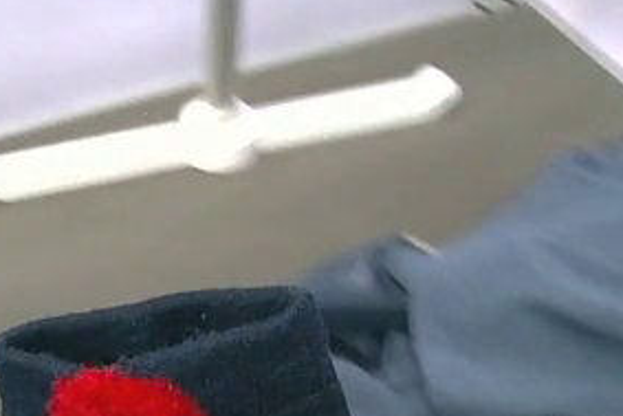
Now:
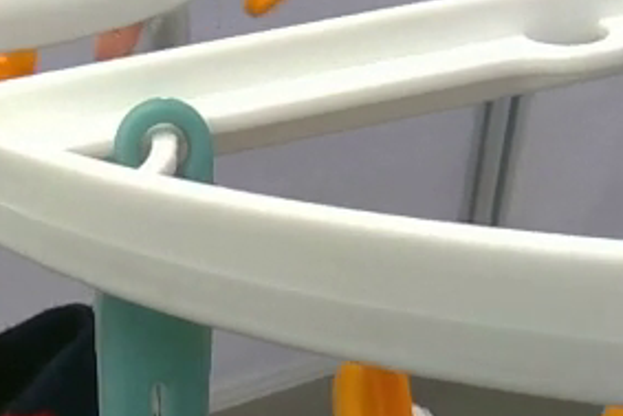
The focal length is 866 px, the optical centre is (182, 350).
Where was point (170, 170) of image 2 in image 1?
out of view
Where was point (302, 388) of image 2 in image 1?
[324, 57]
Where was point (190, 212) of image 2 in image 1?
out of view
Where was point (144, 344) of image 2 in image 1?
out of view
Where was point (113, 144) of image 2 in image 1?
out of view
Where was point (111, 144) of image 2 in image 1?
out of view
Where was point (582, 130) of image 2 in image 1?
out of view
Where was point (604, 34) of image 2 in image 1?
out of view
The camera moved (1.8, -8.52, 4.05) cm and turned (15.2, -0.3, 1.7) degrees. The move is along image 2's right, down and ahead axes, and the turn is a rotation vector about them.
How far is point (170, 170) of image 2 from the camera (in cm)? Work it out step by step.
Same point in image 1: out of view, so can't triangulate
Depth by eye: about 10.6 cm
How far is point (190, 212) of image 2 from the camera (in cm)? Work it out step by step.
Same point in image 1: out of view, so can't triangulate
Depth by eye: about 9.1 cm
